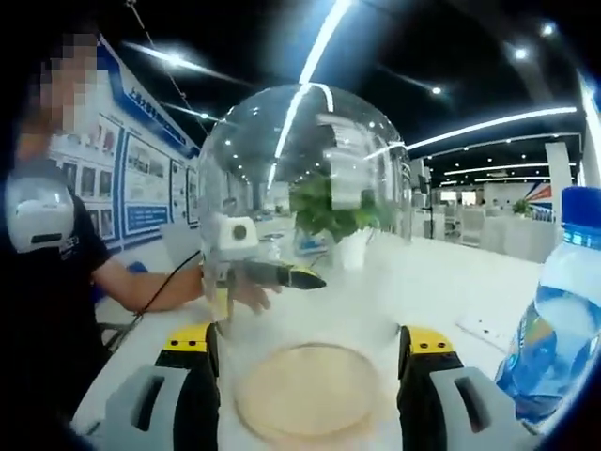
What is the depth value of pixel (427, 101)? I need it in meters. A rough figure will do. 2.34m
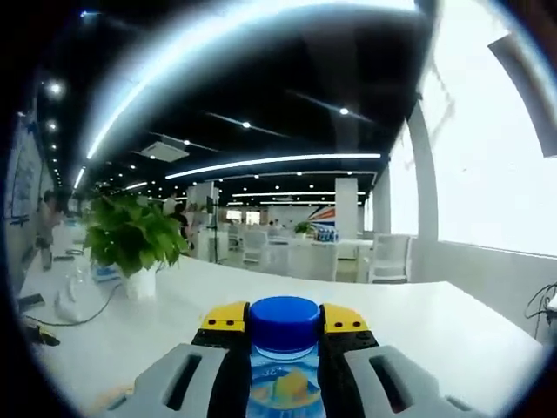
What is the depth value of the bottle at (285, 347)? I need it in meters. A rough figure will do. 0.07m
